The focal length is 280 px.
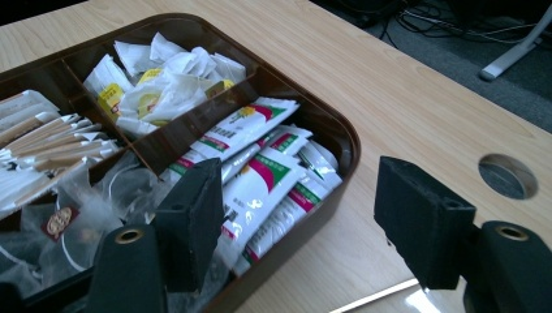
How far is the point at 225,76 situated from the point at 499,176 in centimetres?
27.1

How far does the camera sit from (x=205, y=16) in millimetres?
402

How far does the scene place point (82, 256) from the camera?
15.1 centimetres

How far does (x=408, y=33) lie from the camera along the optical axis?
1.525 m

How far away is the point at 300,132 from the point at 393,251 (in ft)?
0.382

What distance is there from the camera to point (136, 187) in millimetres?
179

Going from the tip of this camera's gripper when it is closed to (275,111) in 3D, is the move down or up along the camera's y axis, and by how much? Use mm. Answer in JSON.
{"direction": "up", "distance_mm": 42}

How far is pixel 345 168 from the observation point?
220 mm

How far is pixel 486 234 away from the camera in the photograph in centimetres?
6.2

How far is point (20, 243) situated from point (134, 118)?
0.114 m

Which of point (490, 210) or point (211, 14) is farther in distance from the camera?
point (211, 14)

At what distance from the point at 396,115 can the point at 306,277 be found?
0.633 ft

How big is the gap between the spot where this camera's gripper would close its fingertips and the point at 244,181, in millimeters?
92

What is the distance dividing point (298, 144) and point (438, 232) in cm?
15.1

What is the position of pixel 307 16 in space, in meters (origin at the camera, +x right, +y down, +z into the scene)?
(0.047, -0.203, 0.409)

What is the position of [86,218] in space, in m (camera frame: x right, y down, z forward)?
(-0.108, 0.036, 0.161)

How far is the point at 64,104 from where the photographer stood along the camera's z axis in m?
0.268

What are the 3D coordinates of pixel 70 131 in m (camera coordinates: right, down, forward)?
(-0.169, -0.021, 0.232)

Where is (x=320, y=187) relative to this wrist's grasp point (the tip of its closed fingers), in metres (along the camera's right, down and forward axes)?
(0.022, 0.015, 0.083)

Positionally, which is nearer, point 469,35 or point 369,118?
point 369,118

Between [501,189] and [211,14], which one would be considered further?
[211,14]

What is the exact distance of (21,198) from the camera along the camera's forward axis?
0.175 meters

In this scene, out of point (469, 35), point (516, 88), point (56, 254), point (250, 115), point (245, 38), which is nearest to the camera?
point (56, 254)

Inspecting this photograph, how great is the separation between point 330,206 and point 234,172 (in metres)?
0.070

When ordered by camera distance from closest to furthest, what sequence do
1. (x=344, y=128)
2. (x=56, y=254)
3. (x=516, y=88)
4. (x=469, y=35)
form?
(x=56, y=254), (x=344, y=128), (x=516, y=88), (x=469, y=35)

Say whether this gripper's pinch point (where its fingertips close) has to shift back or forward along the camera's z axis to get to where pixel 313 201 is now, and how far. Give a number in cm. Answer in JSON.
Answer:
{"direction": "forward", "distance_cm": 7.7}

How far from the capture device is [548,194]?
24.7 centimetres
